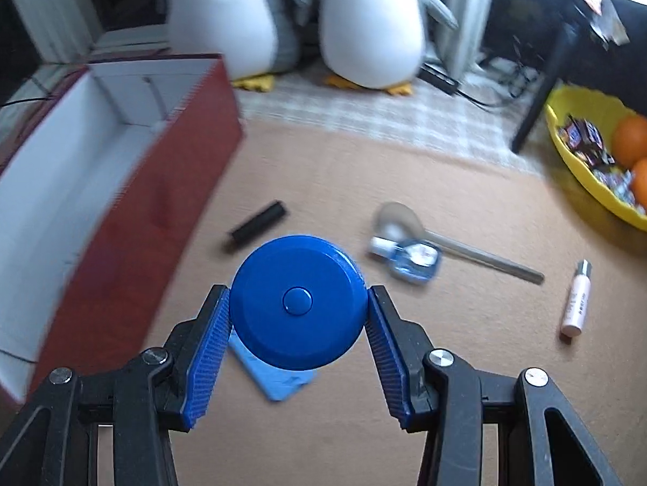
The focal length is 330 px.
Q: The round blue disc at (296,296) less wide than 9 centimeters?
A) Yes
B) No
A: A
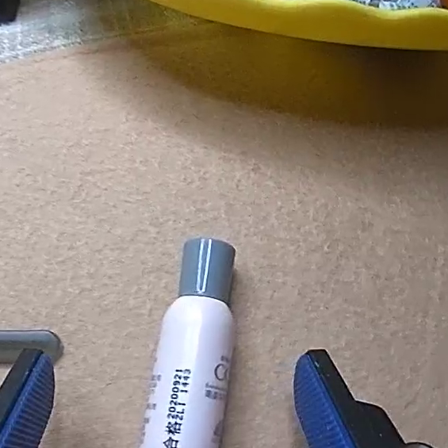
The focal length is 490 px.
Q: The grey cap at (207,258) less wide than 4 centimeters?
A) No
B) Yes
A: B
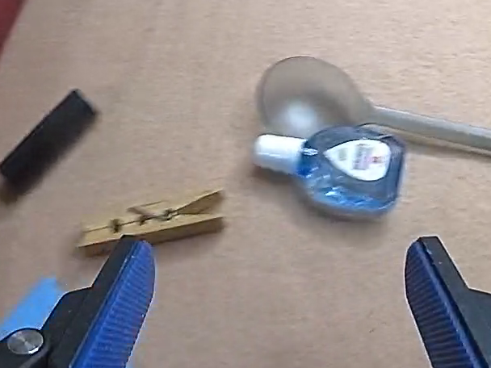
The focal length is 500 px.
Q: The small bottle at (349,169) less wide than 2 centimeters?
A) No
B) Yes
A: A
